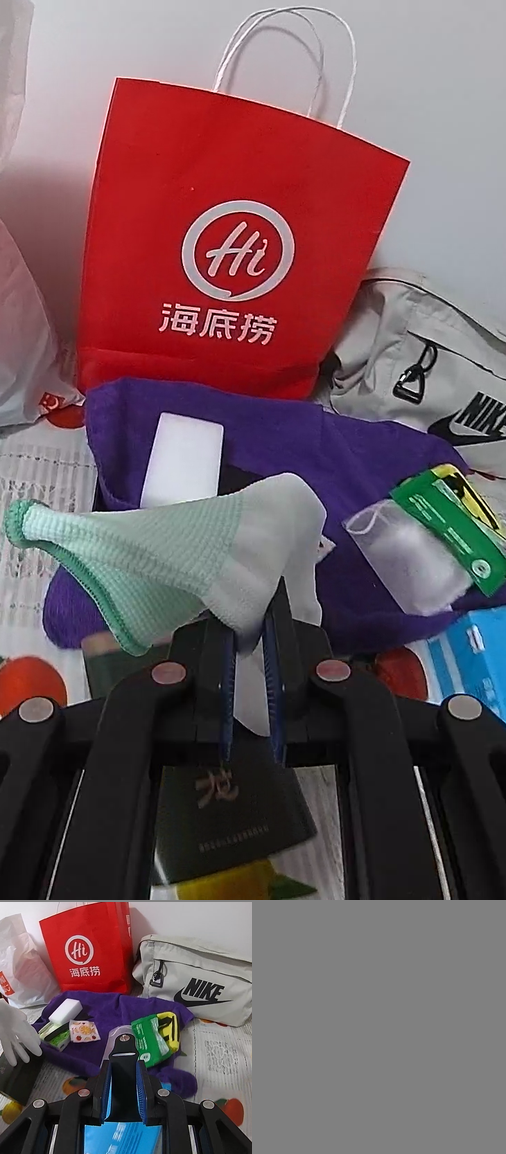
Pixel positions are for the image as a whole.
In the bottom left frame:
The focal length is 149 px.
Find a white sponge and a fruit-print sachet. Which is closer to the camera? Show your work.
White sponge: pixel (65, 1009), depth ~ 35.1 cm
Fruit-print sachet: pixel (84, 1031), depth ~ 31.6 cm
Compare the depths: 31.6 < 35.1
Closer to the camera: fruit-print sachet
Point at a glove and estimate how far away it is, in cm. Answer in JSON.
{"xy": [11, 1029], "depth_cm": 20.3}
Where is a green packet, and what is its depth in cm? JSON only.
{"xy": [152, 1038], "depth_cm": 24.2}
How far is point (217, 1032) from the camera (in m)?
0.300
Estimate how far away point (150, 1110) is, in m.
0.067
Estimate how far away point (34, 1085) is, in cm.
24.5
